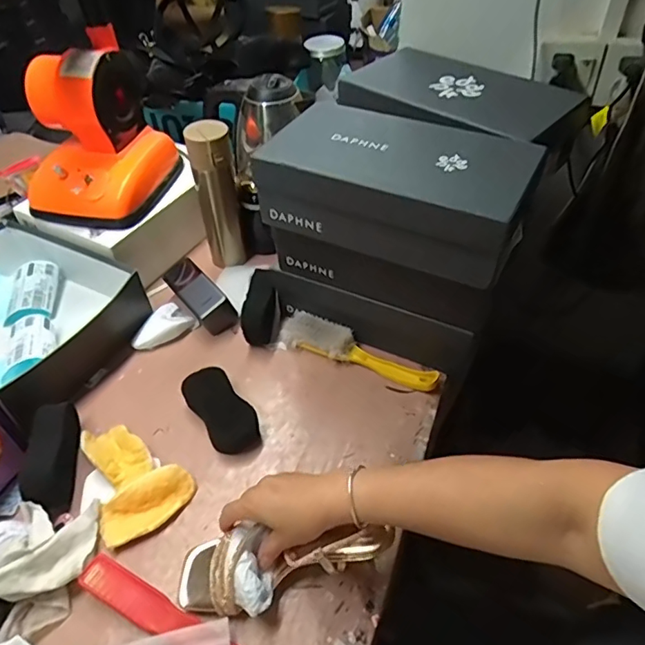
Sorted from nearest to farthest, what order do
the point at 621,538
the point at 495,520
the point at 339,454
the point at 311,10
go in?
the point at 621,538 < the point at 495,520 < the point at 339,454 < the point at 311,10

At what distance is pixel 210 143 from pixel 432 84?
0.316 metres

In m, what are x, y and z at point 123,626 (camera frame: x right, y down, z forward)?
(-0.198, 0.301, 0.516)

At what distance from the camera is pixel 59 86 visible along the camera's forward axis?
2.437 feet

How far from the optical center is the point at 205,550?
21.58 inches

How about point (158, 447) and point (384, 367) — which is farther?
point (384, 367)

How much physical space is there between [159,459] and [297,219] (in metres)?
0.344

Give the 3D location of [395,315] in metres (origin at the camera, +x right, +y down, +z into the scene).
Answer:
(0.097, -0.010, 0.691)

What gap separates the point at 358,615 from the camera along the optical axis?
0.519 m

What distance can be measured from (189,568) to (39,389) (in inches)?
12.69

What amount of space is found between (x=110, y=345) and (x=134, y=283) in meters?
0.097

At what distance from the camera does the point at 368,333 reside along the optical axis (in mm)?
748

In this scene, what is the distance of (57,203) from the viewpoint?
2.587ft

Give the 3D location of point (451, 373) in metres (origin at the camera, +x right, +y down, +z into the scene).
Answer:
(0.181, 0.072, 0.729)

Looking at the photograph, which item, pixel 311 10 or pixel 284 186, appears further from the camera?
pixel 311 10

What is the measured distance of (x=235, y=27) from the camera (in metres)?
1.161

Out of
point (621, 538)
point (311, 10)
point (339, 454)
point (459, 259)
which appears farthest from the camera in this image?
point (311, 10)

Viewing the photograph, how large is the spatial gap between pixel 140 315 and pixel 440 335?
444 mm

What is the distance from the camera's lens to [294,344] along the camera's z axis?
2.475 ft

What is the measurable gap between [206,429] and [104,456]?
0.408 ft

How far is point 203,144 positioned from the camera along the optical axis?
72.9 cm

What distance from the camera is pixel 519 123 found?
0.771 meters

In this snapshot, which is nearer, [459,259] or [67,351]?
[459,259]
